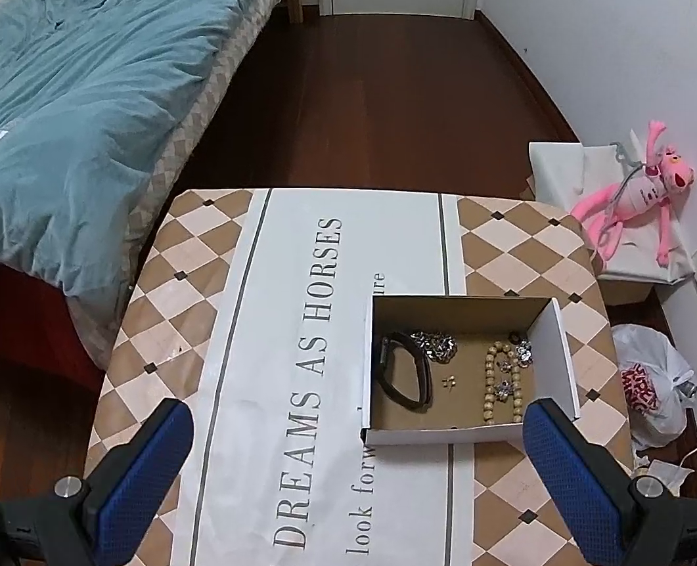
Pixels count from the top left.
Operator: distance from camera to the spot at pixel (530, 484)? Answer in millimeters.
Robot: Approximately 313 millimetres.
Operator: What's the distance to the spot at pixel (404, 146) from the camera position? Answer in millimeters.
Robot: It's 1280 millimetres away.
Operator: How far does the spot at pixel (426, 412) sit from the spot at pixel (508, 336)? Answer in millimeters.
Robot: Around 121 millimetres, point to point.
Operator: Can you tell how much farther the camera is from the spot at pixel (261, 153) than from the spot at pixel (426, 412)? Answer in millimeters.
Robot: Close to 909 millimetres.
Operator: Need depth of the spot at pixel (117, 441) from the camera. Answer in millimeters.
Robot: Maybe 339 millimetres.
